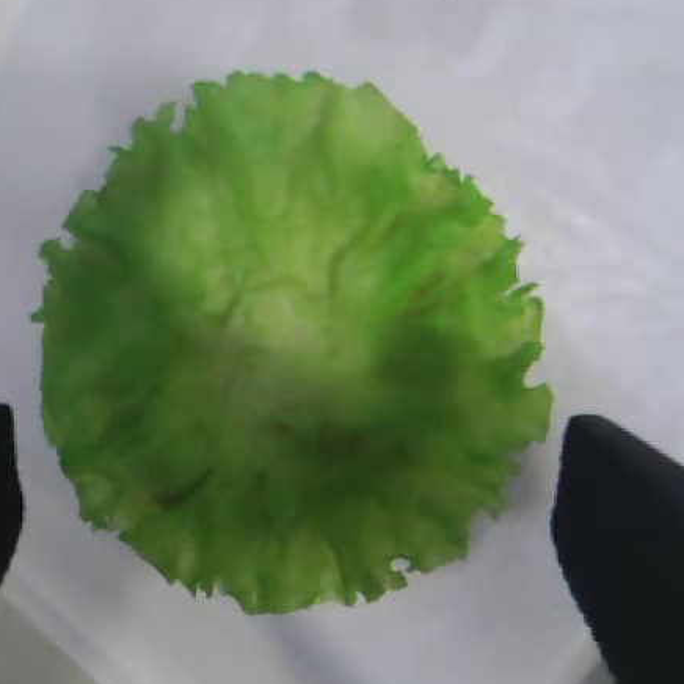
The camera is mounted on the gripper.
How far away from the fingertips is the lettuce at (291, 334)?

4.8 centimeters.

